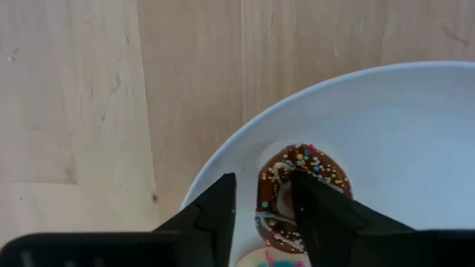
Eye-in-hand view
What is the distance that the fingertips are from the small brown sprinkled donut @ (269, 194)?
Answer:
0.4 in
